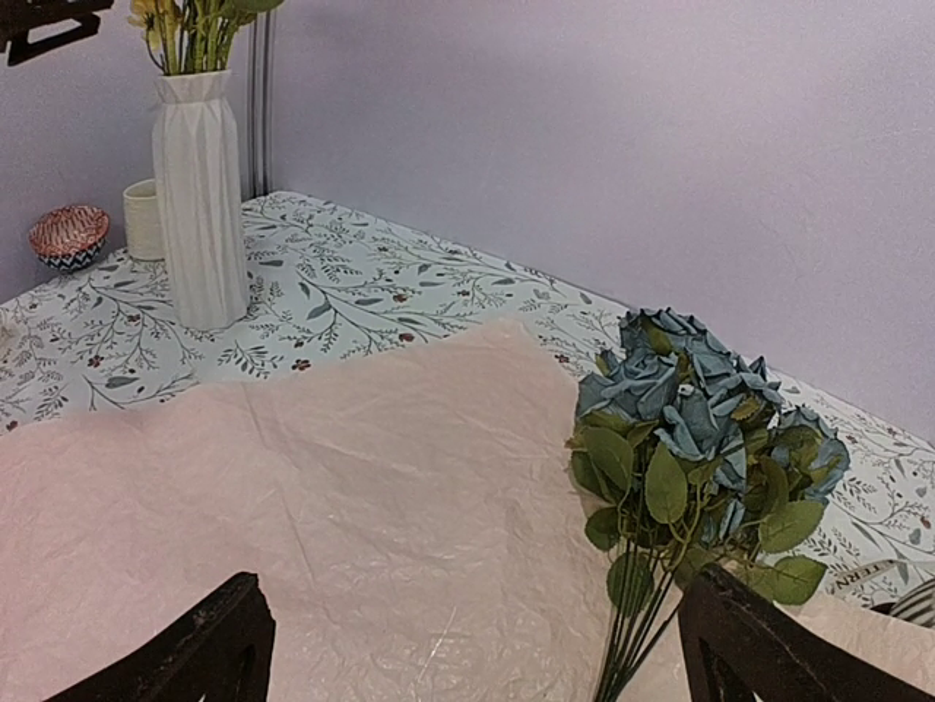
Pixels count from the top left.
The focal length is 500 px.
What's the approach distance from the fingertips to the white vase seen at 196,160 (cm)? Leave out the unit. 32.1
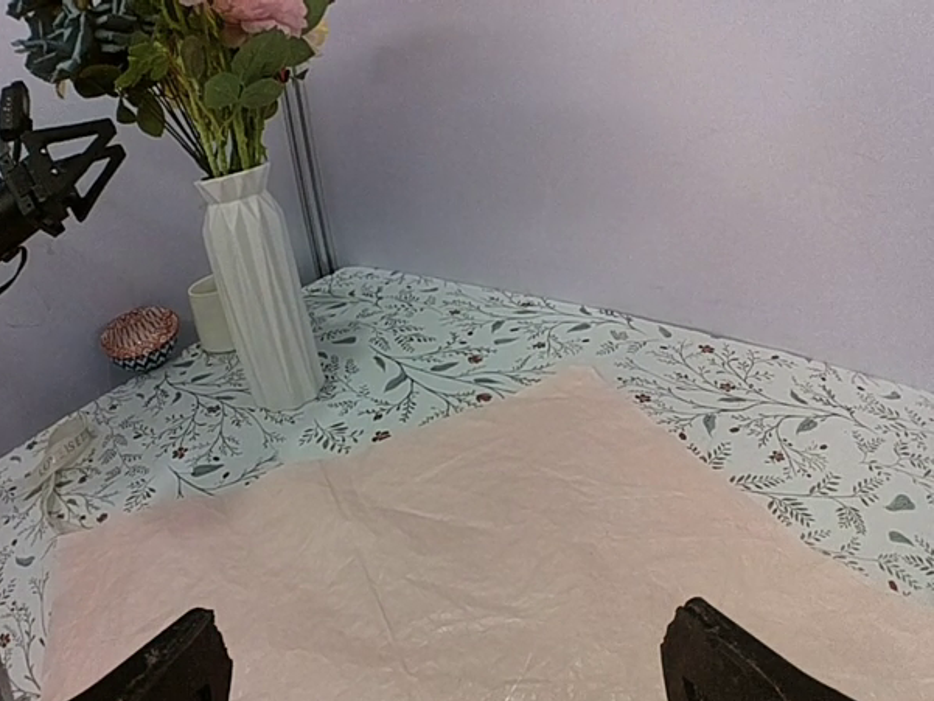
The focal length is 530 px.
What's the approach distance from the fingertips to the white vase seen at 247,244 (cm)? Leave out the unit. 38.2
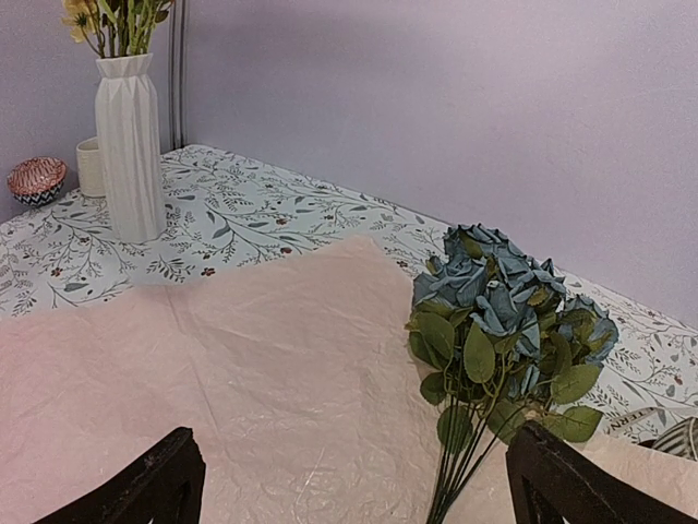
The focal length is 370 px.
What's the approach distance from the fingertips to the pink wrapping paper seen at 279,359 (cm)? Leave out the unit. 19.1
